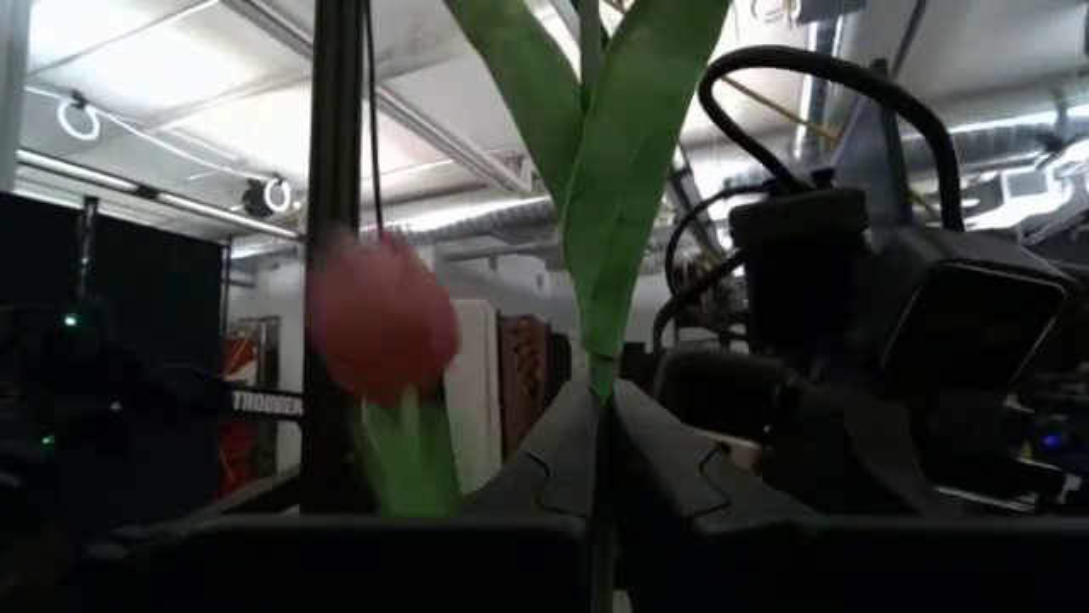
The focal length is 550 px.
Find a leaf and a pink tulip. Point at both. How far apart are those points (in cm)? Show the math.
Leaf: at (671, 28), depth ≈ 10.5 cm
Pink tulip: at (380, 309), depth ≈ 14.5 cm
Gap in the image plane ≈ 8.6 cm
Depth gap = 14.5 - 10.5 = 4.0 cm
Straight-line distance = √(gap in the image plane² + depth gap²) = √(8.6² + 4.0²) = 9.5 cm
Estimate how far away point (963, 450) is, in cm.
17.7
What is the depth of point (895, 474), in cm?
13.7
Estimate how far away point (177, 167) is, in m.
4.244
